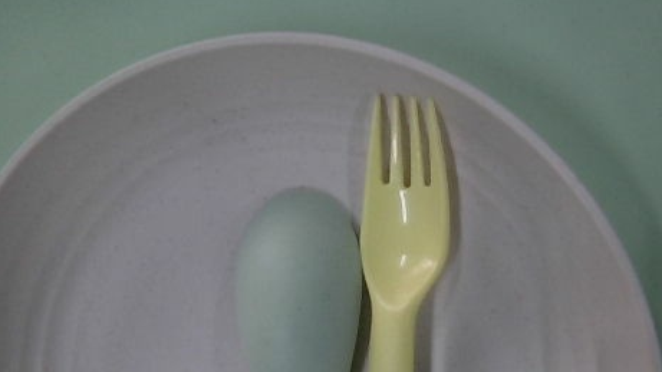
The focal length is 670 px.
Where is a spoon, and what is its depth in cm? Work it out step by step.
Position in the image: (297, 264)
Edges: (249, 360), (351, 360)
Span in pixels = 351 - 249 = 102 px
Actual span ~ 3.0 cm
Depth = focal length * actual span / span in pixels = 670 * 3.0 / 102 = 19.7 cm
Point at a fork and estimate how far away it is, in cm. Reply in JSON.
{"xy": [405, 198], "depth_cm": 18.2}
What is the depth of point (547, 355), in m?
0.182
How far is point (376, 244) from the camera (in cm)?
18.4
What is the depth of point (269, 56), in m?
0.170
